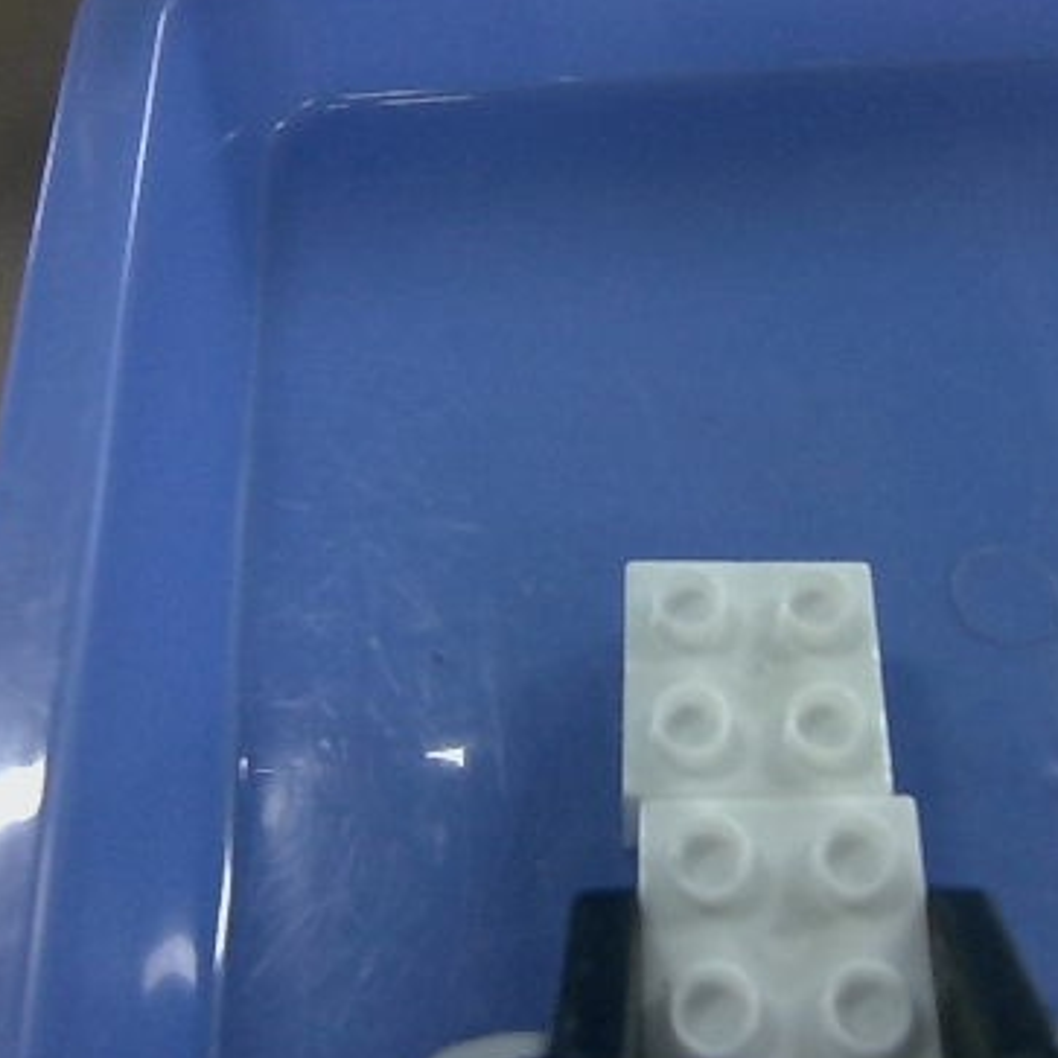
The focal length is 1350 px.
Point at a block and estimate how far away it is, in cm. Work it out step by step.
Location: (782, 974)
Endpoints: (641, 961), (927, 954)
Size in the image = √((927 - 641)² + (961 - 954)²) = 286 px
True size ≈ 3.0 cm
Distance = focal length × true size / size in the image = 1350 × 3.0 / 286 = 14.2 cm
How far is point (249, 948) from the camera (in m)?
0.165
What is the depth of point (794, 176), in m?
0.243
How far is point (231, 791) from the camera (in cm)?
17.6
